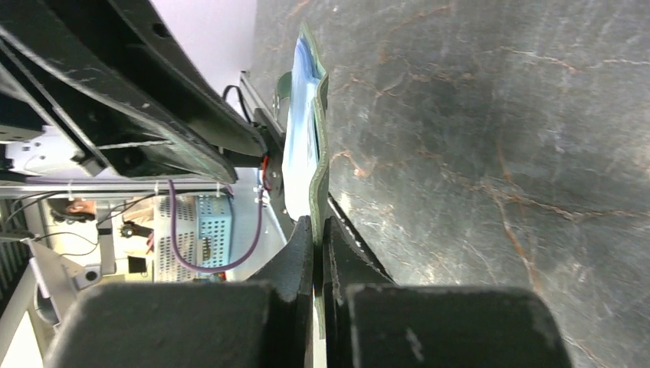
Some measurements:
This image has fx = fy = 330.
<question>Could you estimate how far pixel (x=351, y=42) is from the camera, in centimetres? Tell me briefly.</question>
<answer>Pixel (x=351, y=42) lies at roughly 28.7 cm from the camera.</answer>
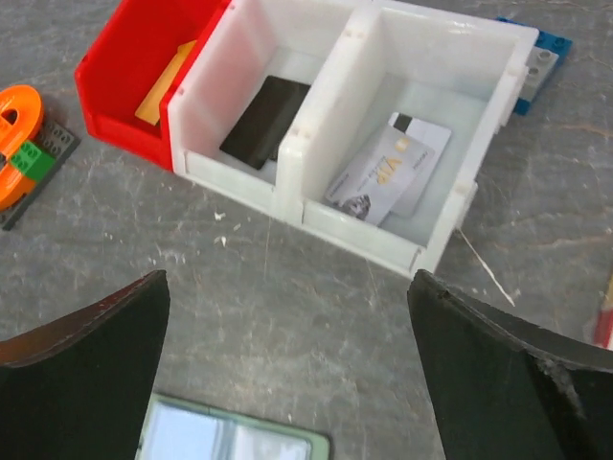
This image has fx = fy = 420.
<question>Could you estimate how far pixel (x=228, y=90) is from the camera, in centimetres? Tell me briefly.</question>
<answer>Pixel (x=228, y=90) lies at roughly 38.4 cm from the camera.</answer>
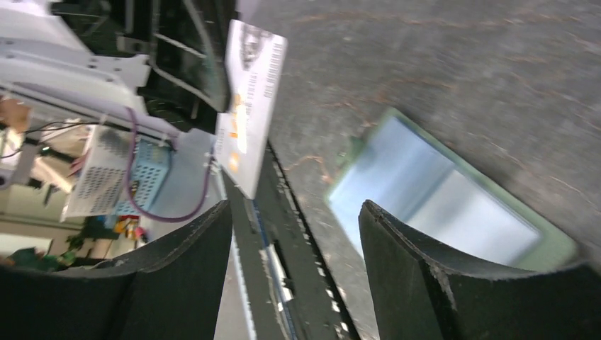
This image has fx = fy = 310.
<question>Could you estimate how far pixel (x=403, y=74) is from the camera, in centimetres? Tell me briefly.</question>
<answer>Pixel (x=403, y=74) lies at roughly 26.2 cm from the camera.</answer>
